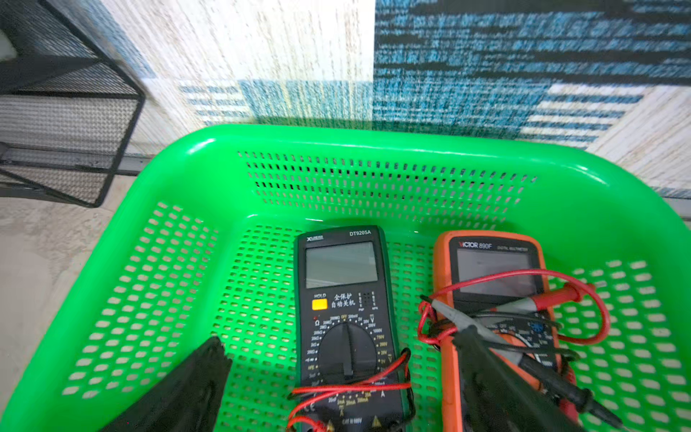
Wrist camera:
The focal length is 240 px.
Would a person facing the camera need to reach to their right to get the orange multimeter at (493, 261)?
No.
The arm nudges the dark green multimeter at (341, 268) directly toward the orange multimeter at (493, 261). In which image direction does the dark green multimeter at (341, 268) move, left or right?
Right.
